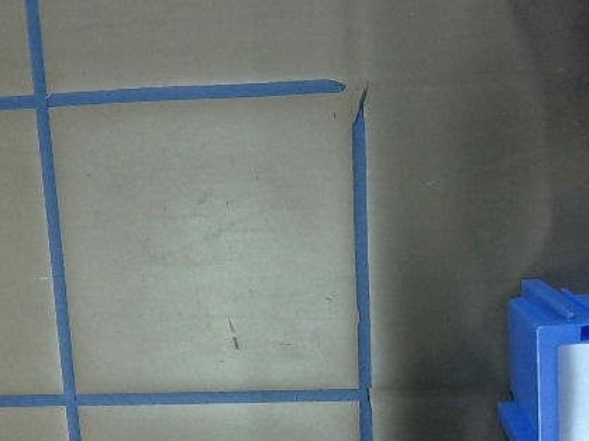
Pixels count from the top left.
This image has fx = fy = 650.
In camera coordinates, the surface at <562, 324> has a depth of 34.7 centimetres.
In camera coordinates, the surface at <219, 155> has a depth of 49.5 centimetres.
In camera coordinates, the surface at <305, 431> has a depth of 50.9 centimetres.
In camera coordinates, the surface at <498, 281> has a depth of 47.7 centimetres.
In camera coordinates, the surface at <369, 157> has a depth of 48.1 centimetres.
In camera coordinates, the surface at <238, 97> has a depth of 48.9 centimetres.
